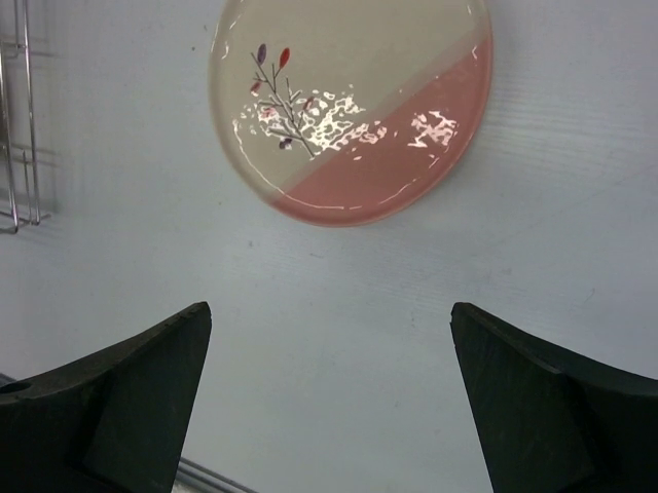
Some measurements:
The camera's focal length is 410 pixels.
Input: Estimate depth: the surface at column 125, row 25. Give it in centimeters. Just the number.
Output: 36.0
Input: Estimate depth: the rack seen at column 21, row 123. Give it in centimeters. Just the number.
Output: 42.9
Input: Estimate depth: the pink-cream plate seen at column 350, row 103. Give it in centimeters. Just the number.
Output: 29.3
Input: Estimate depth: the surface at column 220, row 276. Give it in centimeters. Just the number.
Output: 38.1
Input: Estimate depth: the surface at column 273, row 309. Give it in centimeters. Just the number.
Output: 36.8
Input: Estimate depth: the surface at column 611, row 446. Give it in centimeters. Just the number.
Output: 6.3
